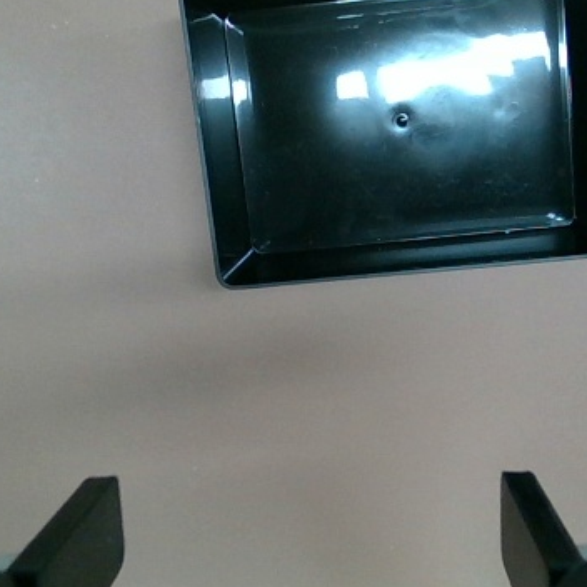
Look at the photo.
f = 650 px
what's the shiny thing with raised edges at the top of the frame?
It's a black rectangular tray, probably plastic.

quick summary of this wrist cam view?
A glossy black tray, partly out of frame, sits on a plain beige-grey surface, with two dark gripper fingers at the bottom corners.

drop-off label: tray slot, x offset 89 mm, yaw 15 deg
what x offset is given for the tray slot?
89 mm

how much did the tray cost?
Can't tell from a photo.

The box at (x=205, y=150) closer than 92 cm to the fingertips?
yes

